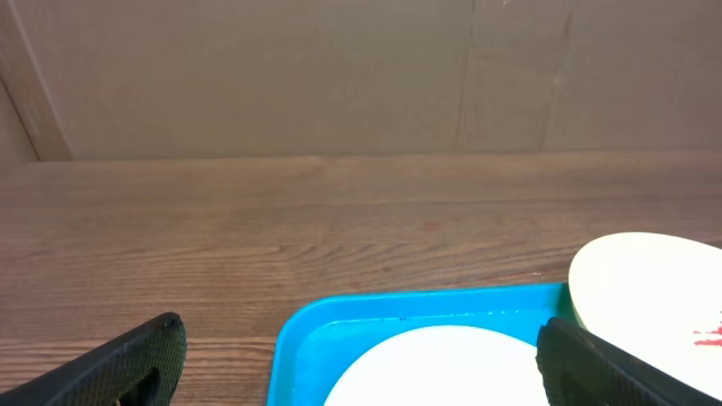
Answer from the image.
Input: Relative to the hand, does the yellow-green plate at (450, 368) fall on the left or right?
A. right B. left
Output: A
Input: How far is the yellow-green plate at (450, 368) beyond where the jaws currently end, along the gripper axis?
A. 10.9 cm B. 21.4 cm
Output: A
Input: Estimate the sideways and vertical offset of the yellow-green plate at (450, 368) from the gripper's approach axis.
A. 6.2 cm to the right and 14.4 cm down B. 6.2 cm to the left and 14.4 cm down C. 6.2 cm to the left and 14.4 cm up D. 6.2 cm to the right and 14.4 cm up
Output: A
